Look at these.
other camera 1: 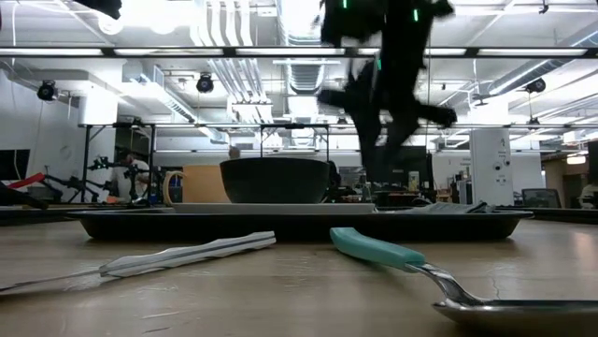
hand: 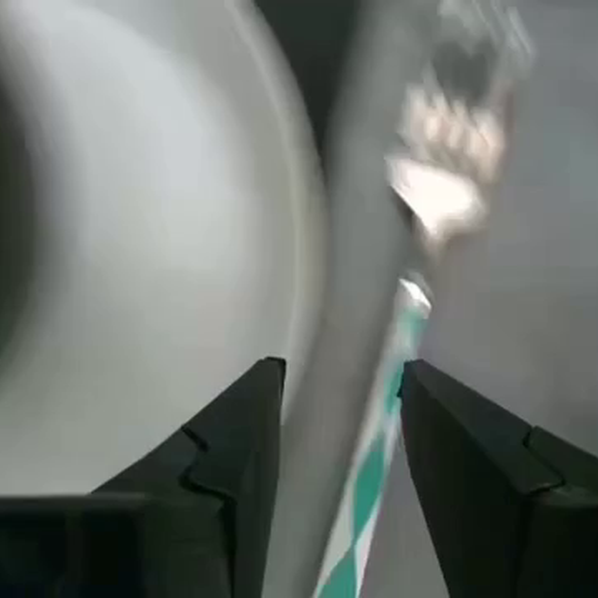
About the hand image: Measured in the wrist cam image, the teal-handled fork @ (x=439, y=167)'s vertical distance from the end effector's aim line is 3.5 cm up.
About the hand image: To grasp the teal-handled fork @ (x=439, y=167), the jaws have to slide right.
